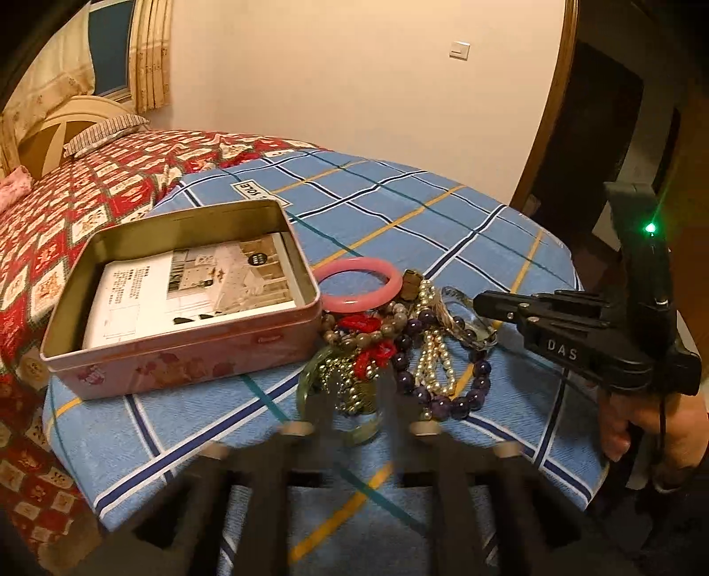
Is it the spot at (493,326) or the spot at (153,421) that's closer to the camera?
The spot at (153,421).
Is it the spot at (498,461) or the spot at (383,116) that's closer to the camera?
The spot at (498,461).
Tell me the distance from the viewpoint to the spot at (297,268). A rough figure will do.
Approximately 20cm.
Camera distance of the spot at (558,353)? A rough figure will do.
Approximately 11cm.
Compute the depth of the spot at (573,219) in camera coordinates. A rough figure will do.
Approximately 150cm.
I need the actual distance from the spot at (153,421) to the spot at (493,326), not the on-screen one. A rough figure will do.
Approximately 26cm.
Roughly how far is the spot at (297,268) from the spot at (573,219) in the actual scene? A rough figure will do.
Approximately 221cm.
